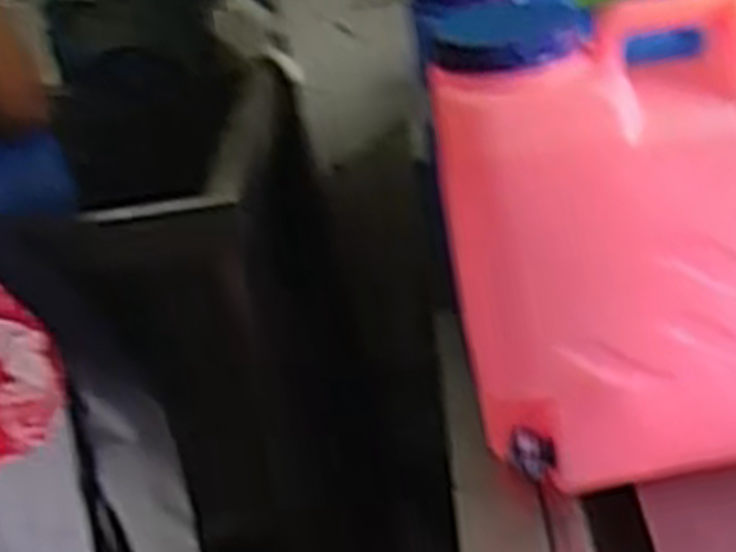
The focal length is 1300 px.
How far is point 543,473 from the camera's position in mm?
1135

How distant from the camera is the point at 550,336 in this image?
107.2cm

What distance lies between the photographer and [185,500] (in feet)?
4.486

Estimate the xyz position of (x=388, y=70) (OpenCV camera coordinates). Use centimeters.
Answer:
(2.9, -23.2, 154.1)

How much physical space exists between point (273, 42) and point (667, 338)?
0.740 meters

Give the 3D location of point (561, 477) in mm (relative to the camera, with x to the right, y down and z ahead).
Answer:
(168, 176, 1130)

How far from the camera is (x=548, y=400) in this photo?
1.073 meters

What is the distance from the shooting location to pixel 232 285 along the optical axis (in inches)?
53.43

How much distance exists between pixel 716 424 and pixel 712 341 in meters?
0.077

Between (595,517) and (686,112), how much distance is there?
36.8cm

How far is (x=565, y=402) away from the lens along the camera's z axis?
1082 mm

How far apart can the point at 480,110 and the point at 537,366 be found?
217 millimetres

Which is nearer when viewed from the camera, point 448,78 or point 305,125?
point 448,78

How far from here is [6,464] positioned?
1.175 meters

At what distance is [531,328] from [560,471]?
136mm

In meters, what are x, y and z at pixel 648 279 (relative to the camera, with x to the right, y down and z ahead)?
(0.227, 0.001, 1.049)

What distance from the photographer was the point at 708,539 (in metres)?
1.050

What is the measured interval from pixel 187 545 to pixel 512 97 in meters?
0.651

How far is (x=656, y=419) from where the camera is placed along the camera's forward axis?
3.585 ft
